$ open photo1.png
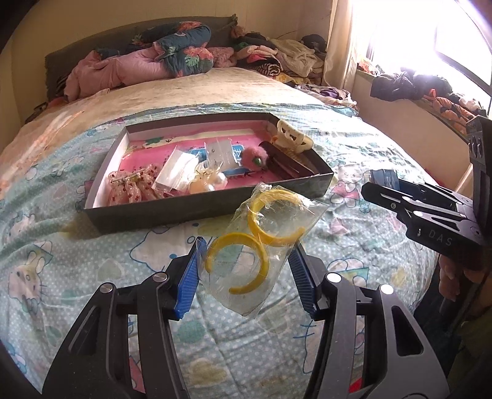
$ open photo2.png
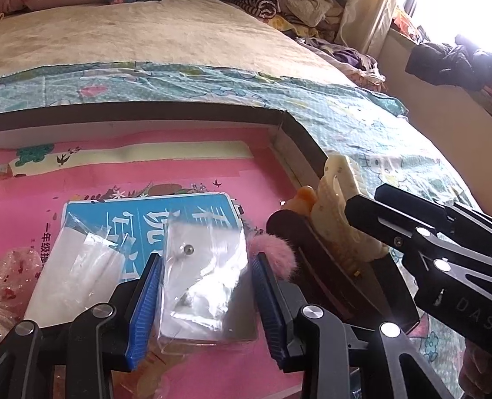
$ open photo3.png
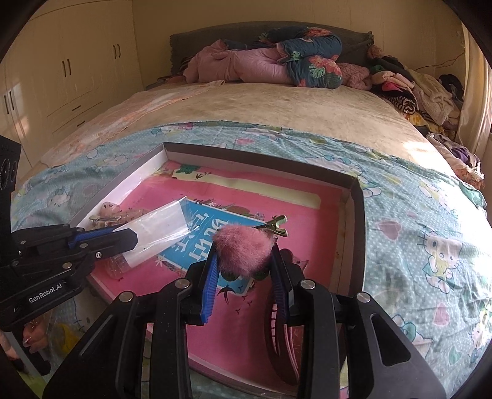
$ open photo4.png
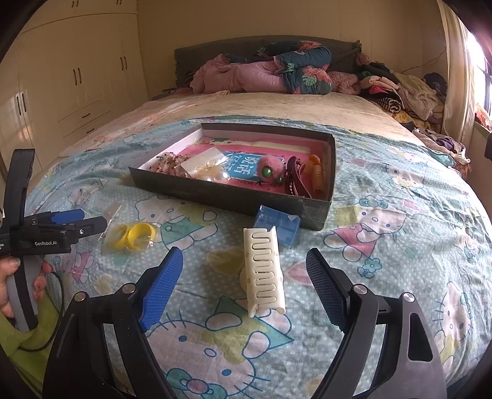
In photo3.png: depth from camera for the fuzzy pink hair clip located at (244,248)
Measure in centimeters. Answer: 10.3 cm
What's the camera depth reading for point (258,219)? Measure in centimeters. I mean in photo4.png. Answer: 17.7 cm
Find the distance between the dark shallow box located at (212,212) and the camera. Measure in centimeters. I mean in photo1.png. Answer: 20.0 cm
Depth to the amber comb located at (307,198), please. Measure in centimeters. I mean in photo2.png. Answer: 19.6 cm
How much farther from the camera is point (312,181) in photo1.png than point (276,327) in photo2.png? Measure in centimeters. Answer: 14.2 cm
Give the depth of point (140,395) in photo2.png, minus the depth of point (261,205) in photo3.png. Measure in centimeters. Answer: -13.3 cm
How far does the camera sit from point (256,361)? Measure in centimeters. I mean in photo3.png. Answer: 10.1 cm
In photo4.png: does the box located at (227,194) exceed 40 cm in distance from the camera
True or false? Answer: False
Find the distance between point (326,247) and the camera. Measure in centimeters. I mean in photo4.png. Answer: 17.7 cm
